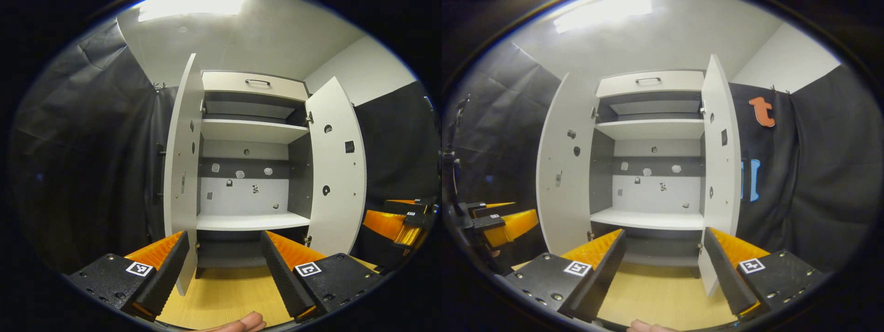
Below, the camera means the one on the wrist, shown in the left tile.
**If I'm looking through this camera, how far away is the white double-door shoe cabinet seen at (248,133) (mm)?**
692mm.

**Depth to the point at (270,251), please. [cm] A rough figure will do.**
11cm.

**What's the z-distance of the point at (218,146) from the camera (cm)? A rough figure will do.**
83cm.

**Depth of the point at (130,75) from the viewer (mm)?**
581mm.

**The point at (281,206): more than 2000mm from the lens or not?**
Nope.

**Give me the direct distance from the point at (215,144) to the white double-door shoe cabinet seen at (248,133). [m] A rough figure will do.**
0.22m.

